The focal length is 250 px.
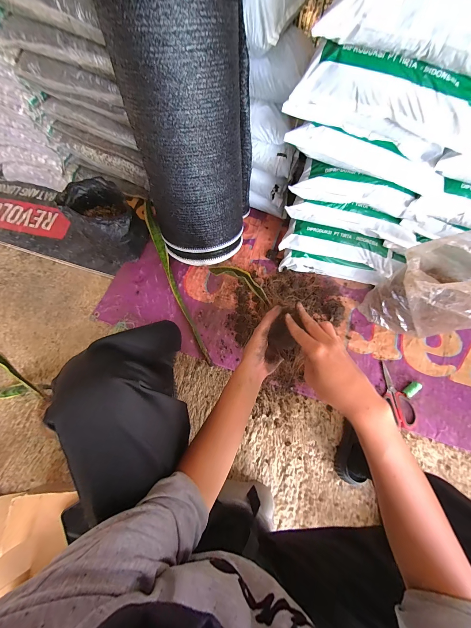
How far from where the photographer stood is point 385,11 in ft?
1.236

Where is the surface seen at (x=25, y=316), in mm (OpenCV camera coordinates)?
(-680, 7, 813)

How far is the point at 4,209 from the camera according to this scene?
92.1 cm

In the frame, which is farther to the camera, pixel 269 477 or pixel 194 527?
pixel 269 477

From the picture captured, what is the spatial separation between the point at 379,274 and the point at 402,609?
0.742 meters

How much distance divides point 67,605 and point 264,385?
58.3 cm

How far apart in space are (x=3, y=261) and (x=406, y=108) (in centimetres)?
119.7

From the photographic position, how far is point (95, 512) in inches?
11.23

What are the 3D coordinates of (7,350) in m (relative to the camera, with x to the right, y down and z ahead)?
(-0.683, 0.110, 0.751)

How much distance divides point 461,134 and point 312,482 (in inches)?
31.59

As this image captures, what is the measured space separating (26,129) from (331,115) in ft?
2.923

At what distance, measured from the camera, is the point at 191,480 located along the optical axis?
1.134 feet

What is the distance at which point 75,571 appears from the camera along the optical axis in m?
0.207

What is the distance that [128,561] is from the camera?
22.6 cm

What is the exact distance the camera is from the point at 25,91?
27.45 inches

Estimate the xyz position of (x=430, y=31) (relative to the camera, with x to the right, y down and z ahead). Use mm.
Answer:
(290, -420, 373)

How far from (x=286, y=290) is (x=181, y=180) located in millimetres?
439

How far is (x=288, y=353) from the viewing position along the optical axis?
390mm

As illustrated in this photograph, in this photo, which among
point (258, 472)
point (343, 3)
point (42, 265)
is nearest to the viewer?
point (343, 3)

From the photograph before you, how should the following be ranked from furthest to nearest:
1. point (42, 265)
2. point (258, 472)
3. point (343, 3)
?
1. point (42, 265)
2. point (258, 472)
3. point (343, 3)

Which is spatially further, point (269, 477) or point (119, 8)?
point (269, 477)

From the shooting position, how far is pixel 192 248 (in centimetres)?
73.8

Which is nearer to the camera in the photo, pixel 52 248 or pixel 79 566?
pixel 79 566
